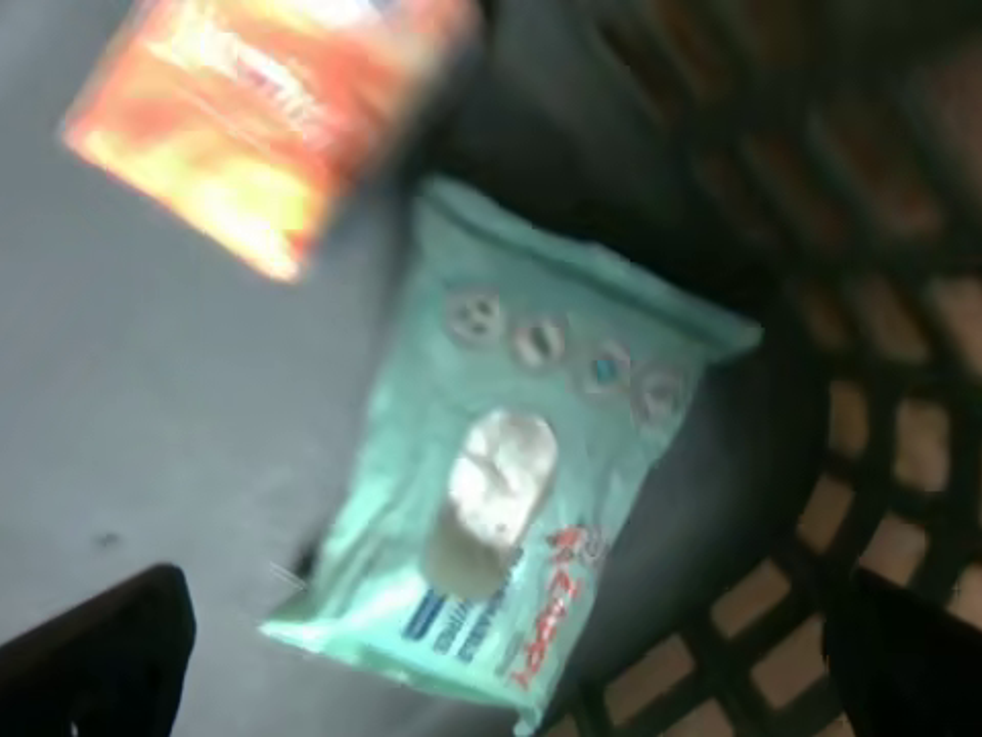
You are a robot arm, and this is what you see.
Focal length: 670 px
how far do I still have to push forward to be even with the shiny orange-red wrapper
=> Projected onto the approach axis, the distance from the fingertips to the shiny orange-red wrapper comes to 8.3 centimetres.
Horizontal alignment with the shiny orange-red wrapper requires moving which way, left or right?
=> Horizontally, the shiny orange-red wrapper is offset from the gripper to the left.
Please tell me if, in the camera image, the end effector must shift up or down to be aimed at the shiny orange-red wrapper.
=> For the fingers to point right at the shiny orange-red wrapper, the wrist-cam view says move up.
